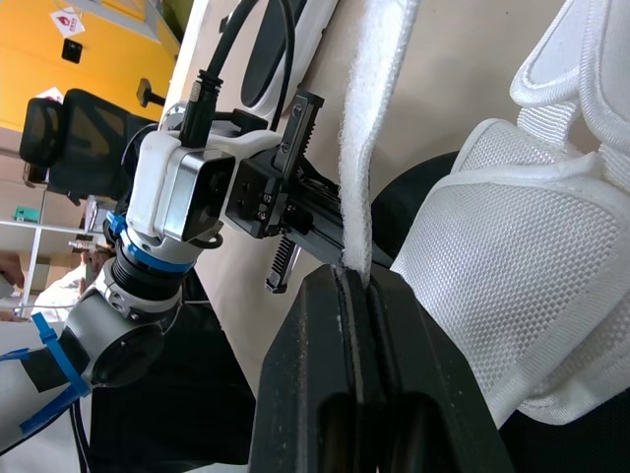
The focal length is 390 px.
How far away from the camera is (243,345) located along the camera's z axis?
34.1 cm

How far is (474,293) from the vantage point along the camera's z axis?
4.92 inches

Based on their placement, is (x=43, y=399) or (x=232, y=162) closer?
(x=232, y=162)

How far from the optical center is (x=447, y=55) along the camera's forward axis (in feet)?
0.714

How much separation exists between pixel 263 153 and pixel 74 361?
0.746 feet

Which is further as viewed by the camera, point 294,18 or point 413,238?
point 294,18

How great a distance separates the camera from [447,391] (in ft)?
0.191

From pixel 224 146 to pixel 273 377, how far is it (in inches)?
6.38

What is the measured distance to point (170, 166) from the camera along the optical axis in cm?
16.8

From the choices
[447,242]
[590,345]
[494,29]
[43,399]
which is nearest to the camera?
[590,345]

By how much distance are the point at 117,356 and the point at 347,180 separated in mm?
291

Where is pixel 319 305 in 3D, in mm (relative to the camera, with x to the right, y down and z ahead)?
(1, 12, 69)

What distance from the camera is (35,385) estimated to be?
280 mm

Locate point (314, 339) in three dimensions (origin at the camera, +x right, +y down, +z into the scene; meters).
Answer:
(0.000, 0.016, 0.063)

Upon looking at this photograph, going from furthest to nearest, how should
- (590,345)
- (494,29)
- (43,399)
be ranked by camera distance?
(43,399) > (494,29) > (590,345)

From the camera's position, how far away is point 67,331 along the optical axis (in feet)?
0.991

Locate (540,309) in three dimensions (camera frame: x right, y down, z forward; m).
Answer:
(0.063, 0.020, 0.107)

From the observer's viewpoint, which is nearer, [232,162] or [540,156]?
[540,156]

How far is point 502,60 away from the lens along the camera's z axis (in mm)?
191

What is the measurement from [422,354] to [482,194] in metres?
0.092

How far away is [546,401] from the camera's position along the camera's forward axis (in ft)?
0.371

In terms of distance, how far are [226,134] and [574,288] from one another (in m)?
0.194
